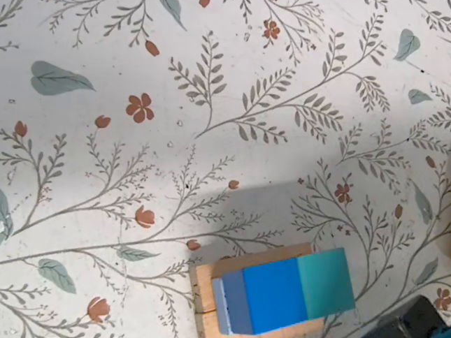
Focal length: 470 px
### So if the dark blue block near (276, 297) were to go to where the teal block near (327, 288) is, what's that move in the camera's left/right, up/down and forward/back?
right 1.0 inches, up 0.1 inches and forward 0.4 inches

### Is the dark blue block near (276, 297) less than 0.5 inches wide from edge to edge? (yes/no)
no

